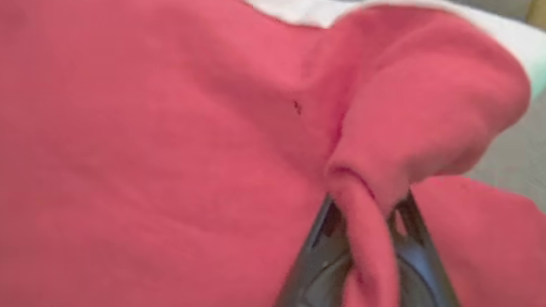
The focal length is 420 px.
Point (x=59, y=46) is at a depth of 19 cm.
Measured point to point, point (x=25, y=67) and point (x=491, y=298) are 23 cm apart.
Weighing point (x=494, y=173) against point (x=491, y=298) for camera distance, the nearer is point (x=491, y=298).
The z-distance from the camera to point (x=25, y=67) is 19 cm.
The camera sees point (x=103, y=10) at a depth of 21 cm.
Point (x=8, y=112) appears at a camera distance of 18 cm.
